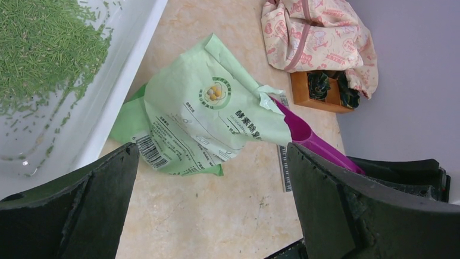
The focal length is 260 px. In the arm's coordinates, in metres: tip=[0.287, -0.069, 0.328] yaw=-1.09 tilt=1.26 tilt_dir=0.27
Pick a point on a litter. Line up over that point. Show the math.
Litter: pixel (15, 32)
Going straight down, the gripper lands at: (102, 183)
Offset right in the picture ≈ -0.152 m
Offset up in the picture ≈ 0.203 m
Picture right, in the arm's axes = (cos(yaw), sin(yaw)) = (cos(-1.09), sin(-1.09)) = (0.462, -0.887)
Picture up, in the arm's axes = (-sin(yaw), cos(yaw)) = (0.887, 0.462)
Move = offset right · picture right + offset up · picture up = -0.152 · (0.462, -0.887) + 0.203 · (0.887, 0.462) = (0.110, 0.229) m
Goal = tip + move = (0.287, -0.069) + (0.110, 0.229) = (0.397, 0.160) m
Distance to move = √(0.110² + 0.229²) = 0.254 m
Already lined up (within 0.02 m)? 0.254 ≥ 0.02, so no
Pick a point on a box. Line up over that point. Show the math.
Box: pixel (134, 50)
Going straight down, the gripper lands at: (102, 183)
Offset right in the picture ≈ -0.011 m, after correcting for the viewing angle (in raw pixels, the point is right of the landing spot)
Offset up in the picture ≈ 0.152 m
Picture right, in the arm's axes = (cos(yaw), sin(yaw)) = (cos(-1.09), sin(-1.09)) = (0.462, -0.887)
Picture up, in the arm's axes = (-sin(yaw), cos(yaw)) = (0.887, 0.462)
Move = offset right · picture right + offset up · picture up = -0.011 · (0.462, -0.887) + 0.152 · (0.887, 0.462) = (0.130, 0.080) m
Goal = tip + move = (0.287, -0.069) + (0.130, 0.080) = (0.417, 0.011) m
Distance to move = √(0.130² + 0.080²) = 0.153 m
Already lined up (within 0.02 m)? 0.153 ≥ 0.02, so no
